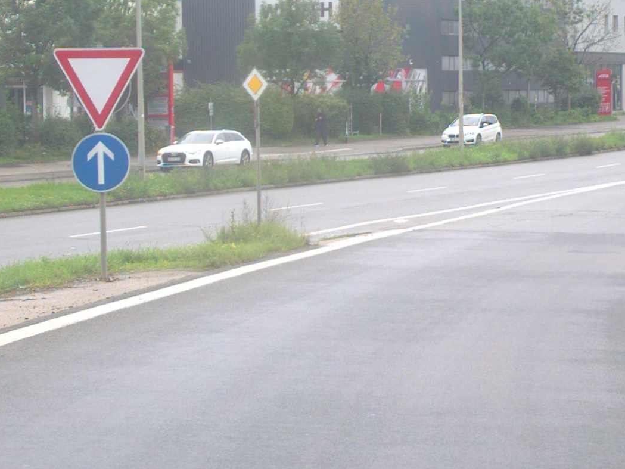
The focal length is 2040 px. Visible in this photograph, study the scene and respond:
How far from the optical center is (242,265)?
28.5 metres

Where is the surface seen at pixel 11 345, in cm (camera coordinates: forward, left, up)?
(1705, 250, -91)

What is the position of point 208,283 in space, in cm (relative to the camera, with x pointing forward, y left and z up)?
(2486, 126, -60)

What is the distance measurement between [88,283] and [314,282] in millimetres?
2855

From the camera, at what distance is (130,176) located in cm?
2630

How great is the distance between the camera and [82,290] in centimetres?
2427

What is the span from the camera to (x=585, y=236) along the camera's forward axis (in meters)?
36.6

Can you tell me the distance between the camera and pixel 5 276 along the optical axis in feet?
84.5

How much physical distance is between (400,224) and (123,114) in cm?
1512

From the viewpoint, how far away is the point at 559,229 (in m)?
38.3

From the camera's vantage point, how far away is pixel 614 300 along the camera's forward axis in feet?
76.6

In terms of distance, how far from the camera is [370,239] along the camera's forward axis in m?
35.0

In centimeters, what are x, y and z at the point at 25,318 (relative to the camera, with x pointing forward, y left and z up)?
(2032, 284, -83)

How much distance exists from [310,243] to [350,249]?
0.74 m

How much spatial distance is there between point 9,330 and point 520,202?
30178mm

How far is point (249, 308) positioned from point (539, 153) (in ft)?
177

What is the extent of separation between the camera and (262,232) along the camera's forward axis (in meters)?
33.4
